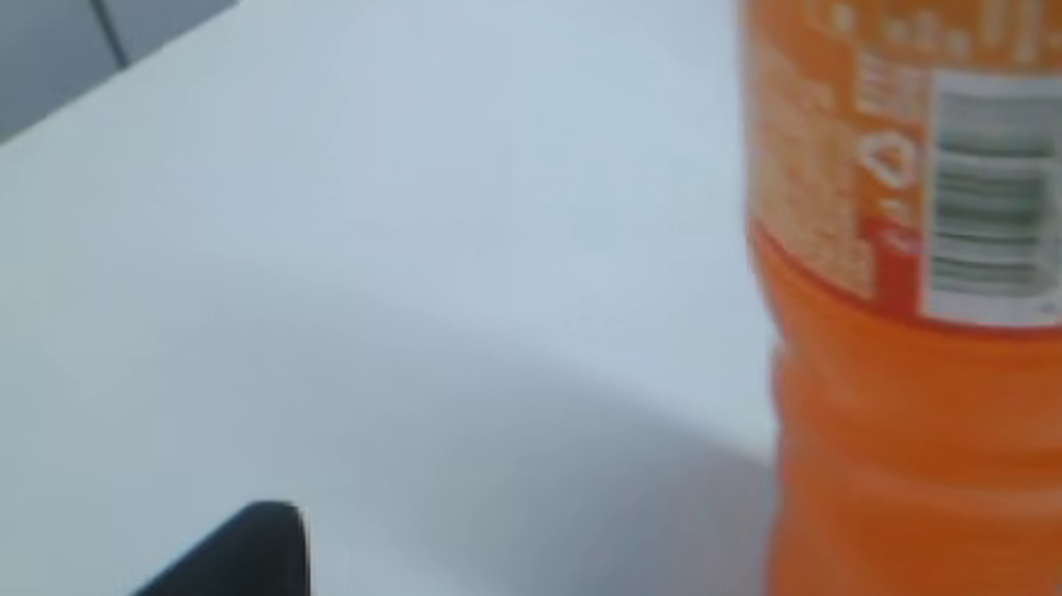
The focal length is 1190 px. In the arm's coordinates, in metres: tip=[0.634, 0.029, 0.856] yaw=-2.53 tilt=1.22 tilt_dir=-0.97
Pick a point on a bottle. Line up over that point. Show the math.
Bottle: at (958, 517)
Where the gripper would land: below the image
Gap right in the image ≈ 0.038 m
Gap up in the image ≈ 0.030 m
Image right, in the arm's axes = (cos(yaw), sin(yaw)) = (cos(-2.53), sin(-2.53)) = (-0.819, -0.574)
Image up, in the arm's axes = (-sin(yaw), cos(yaw)) = (0.574, -0.819)
Move = gap right × image right + gap up × image up = 0.038 × (-0.819, -0.574) + 0.030 × (0.574, -0.819) = (-0.014, -0.046) m
New position = tip + move = (0.634, 0.029) + (-0.014, -0.046) = (0.620, -0.017) m
Distance to move = √((-0.014)² + (-0.046)²) = 0.048 m
Lined up before moving (within 0.02 m)? 0.048 ≥ 0.02, so no
